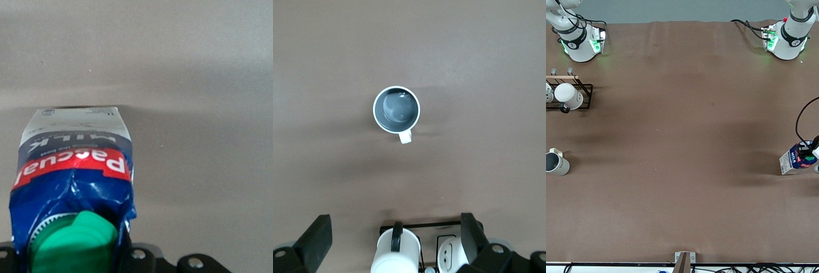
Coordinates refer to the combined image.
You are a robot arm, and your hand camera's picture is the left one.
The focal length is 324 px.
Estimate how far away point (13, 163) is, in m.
0.342
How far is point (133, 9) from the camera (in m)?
0.316
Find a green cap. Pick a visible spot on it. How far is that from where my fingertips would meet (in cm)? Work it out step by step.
Where the fingertips would meet: pixel (79, 242), depth ≈ 16.4 cm
Green cap: pixel (71, 263), depth ≈ 11.3 cm
Forward = object depth - fingertip depth = 11.3 - 16.4 = -5.1 cm
Right of the fingertips ≈ 0.1 cm
Down from the fingertips ≈ -1.2 cm
Distance = √(forward² + right² + down²) = √((-5.1)² + 0.1² + (-1.2)²) = 5.2 cm
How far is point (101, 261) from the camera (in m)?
0.114
